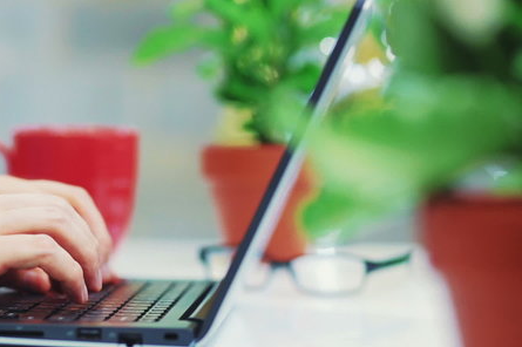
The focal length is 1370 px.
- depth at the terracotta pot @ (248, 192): 43 inches
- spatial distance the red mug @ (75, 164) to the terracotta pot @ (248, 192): 6 inches
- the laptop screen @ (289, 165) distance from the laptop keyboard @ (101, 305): 6 inches
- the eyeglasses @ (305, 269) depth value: 41 inches
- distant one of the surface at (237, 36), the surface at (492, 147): the surface at (237, 36)
